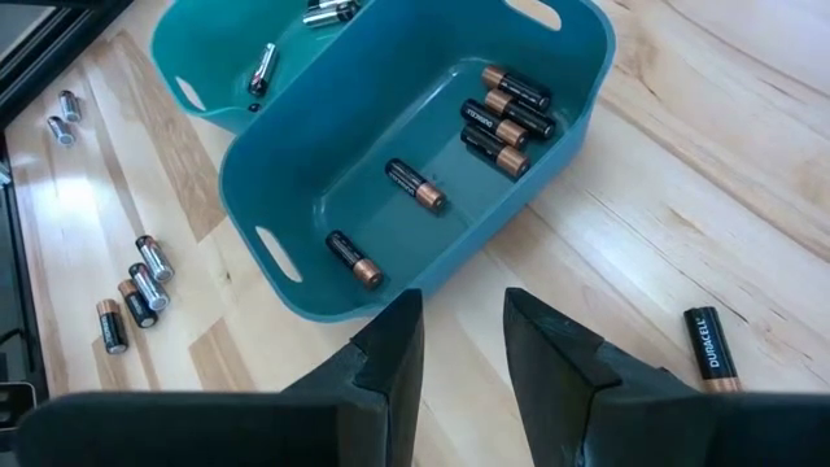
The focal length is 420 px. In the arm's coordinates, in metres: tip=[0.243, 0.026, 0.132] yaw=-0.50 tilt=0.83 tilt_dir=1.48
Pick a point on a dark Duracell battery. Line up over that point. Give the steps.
Dark Duracell battery: at (719, 371)
Where the gripper would land: (542, 360)
Error right in the image: about 0.078 m
Error up in the image: about -0.009 m
Image right, in the arm's axes = (cos(yaw), sin(yaw)) = (cos(-0.50), sin(-0.50)) = (0.878, -0.479)
Image up, in the arm's axes = (-sin(yaw), cos(yaw)) = (0.479, 0.878)
Move = error right * image right + error up * image up = 0.078 * (0.878, -0.479) + (-0.009) * (0.479, 0.878) = (0.064, -0.045) m
Goal = tip + move = (0.243, 0.026) + (0.064, -0.045) = (0.307, -0.019) m
Length of the move = sqrt(0.064^2 + (-0.045)^2) = 0.078 m
Lined up to begin with (within 0.02 m)? 0.078 >= 0.02, so no
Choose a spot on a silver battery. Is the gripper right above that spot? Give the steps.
Silver battery: at (151, 289)
Where the gripper would land: (542, 360)
Error right in the image: about -0.298 m
Error up in the image: about 0.064 m
Image right, in the arm's axes = (cos(yaw), sin(yaw)) = (cos(-0.50), sin(-0.50)) = (0.878, -0.479)
Image up, in the arm's axes = (-sin(yaw), cos(yaw)) = (0.479, 0.878)
Move = error right * image right + error up * image up = -0.298 * (0.878, -0.479) + 0.064 * (0.479, 0.878) = (-0.231, 0.199) m
Goal = tip + move = (0.243, 0.026) + (-0.231, 0.199) = (0.012, 0.225) m
Length of the move = sqrt((-0.231)^2 + 0.199^2) = 0.305 m
Lined up (within 0.02 m)? 0.305 >= 0.02, so no
